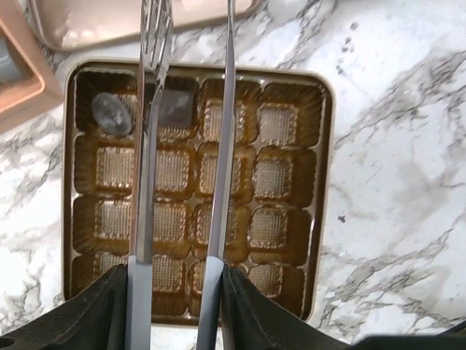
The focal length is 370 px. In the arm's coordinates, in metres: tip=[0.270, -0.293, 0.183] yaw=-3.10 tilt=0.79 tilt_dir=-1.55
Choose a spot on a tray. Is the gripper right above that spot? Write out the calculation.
Tray: pixel (284, 109)
Going straight down, the gripper lands at: (180, 234)
Gap right in the image: about 0.084 m
Gap up in the image: about 0.102 m
Image right, in the arm's axes = (cos(yaw), sin(yaw)) = (cos(-3.10), sin(-3.10)) = (-0.999, -0.042)
Image up, in the arm's axes = (-sin(yaw), cos(yaw)) = (0.042, -0.999)
Move = gap right * image right + gap up * image up = 0.084 * (-0.999, -0.042) + 0.102 * (0.042, -0.999) = (-0.080, -0.105) m
Target = tip + move = (0.270, -0.293) + (-0.080, -0.105) = (0.190, -0.398) m
Distance to move = sqrt((-0.080)^2 + (-0.105)^2) = 0.132 m
Lined up (within 0.02 m)? 0.132 >= 0.02, so no
